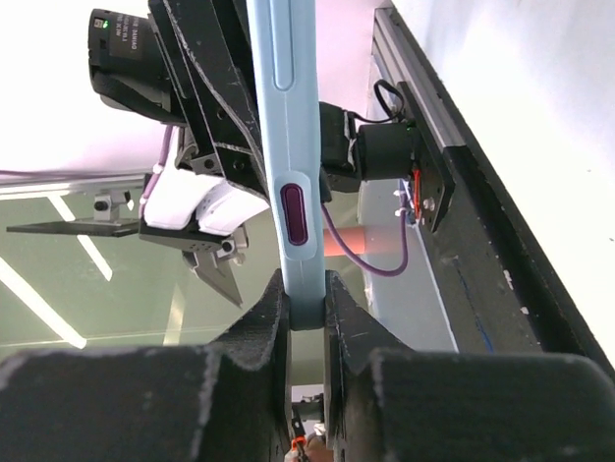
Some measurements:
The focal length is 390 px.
Give me the depth of the spot at pixel (x=204, y=326). In cm, please. No need to be exact. Digits only.
166
For this image, determine the depth of the spot at pixel (x=605, y=44). In cm, please. No need to be exact. Digits only.
17
Would you say the spot at pixel (x=79, y=290) or the spot at pixel (x=492, y=232) is farther from the camera?
spot at pixel (x=79, y=290)
How far off is the spot at pixel (x=177, y=192) from whoever took this picture, in cm? No need to be exact. Digits only.
46
In this picture, how far from the camera is the spot at pixel (x=301, y=203), in cm? No need to be exact. Digits only.
10
Say the depth of the spot at pixel (x=314, y=238). In cm, please. No need to be exact. Digits only.
11
